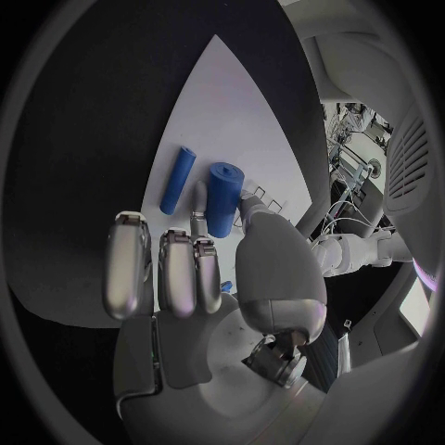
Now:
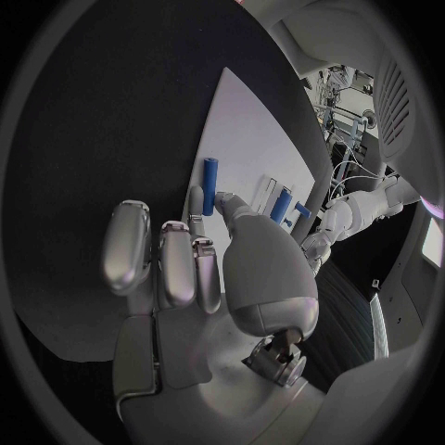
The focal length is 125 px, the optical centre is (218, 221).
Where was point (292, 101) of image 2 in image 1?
[307, 117]
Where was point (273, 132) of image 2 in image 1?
[279, 140]
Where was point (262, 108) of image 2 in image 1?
[274, 110]
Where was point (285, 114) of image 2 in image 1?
[296, 127]
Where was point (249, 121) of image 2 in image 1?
[257, 119]
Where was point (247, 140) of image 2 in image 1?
[249, 138]
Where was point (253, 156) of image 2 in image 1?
[253, 158]
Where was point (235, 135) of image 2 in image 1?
[237, 128]
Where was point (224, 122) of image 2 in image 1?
[228, 109]
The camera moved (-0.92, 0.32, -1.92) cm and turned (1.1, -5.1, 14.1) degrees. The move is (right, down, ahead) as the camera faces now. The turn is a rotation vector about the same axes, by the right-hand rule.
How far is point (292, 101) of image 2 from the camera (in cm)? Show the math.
Match in image 1: (307, 117)
Lens distortion: too large to triangulate
Depth ≈ 15.0 cm
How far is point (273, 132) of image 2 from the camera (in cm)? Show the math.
Match in image 1: (279, 140)
Lens distortion: too large to triangulate
Depth ≈ 15.6 cm
